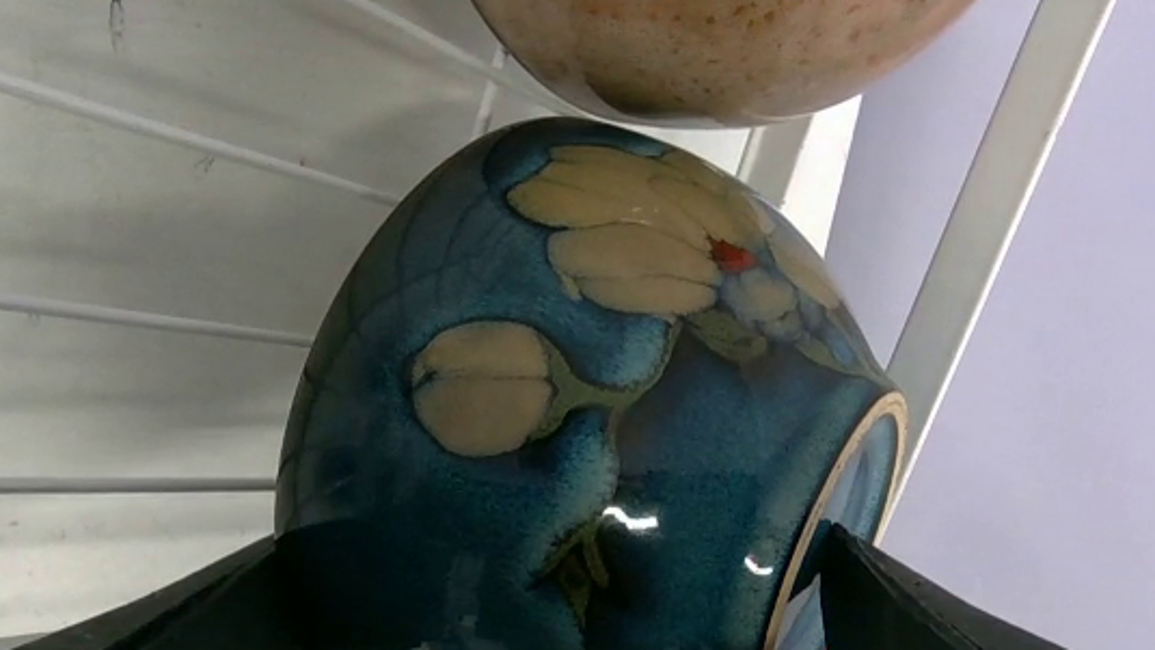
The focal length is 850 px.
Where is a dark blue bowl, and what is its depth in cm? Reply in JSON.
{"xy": [592, 402], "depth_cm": 10.9}
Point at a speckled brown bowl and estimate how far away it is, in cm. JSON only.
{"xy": [650, 29], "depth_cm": 12.7}
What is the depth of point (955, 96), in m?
0.34
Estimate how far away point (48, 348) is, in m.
0.16
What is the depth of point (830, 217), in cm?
34.1
